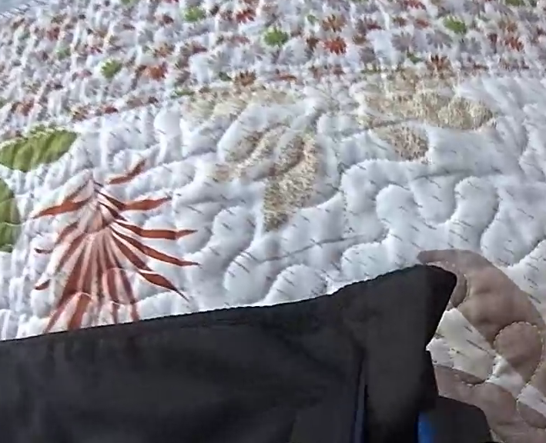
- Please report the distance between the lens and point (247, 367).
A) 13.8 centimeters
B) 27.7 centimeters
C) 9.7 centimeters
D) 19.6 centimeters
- A
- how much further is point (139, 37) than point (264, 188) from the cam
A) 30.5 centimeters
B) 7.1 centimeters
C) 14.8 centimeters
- B
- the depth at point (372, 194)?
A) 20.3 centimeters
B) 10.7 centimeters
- A
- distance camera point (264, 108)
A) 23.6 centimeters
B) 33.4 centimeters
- A
